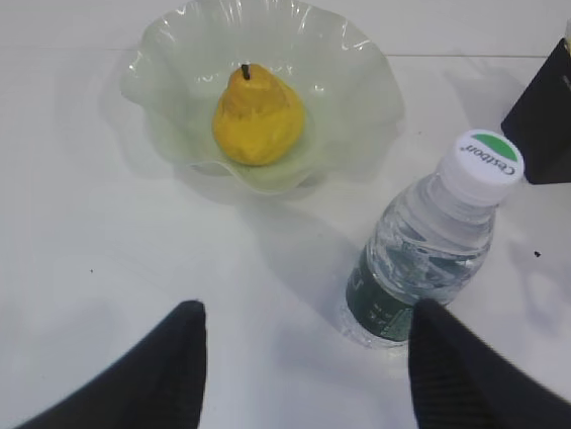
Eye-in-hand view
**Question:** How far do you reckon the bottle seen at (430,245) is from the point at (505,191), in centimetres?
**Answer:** 4.7 cm

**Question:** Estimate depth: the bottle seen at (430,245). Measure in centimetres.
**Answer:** 24.1 cm, roughly.

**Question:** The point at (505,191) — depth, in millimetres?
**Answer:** 208 mm.

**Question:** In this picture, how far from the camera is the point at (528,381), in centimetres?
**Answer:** The camera is 8.3 cm from the point at (528,381).

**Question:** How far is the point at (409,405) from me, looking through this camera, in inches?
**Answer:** About 12.8 in.

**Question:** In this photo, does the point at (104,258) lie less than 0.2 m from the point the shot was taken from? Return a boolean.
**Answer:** false

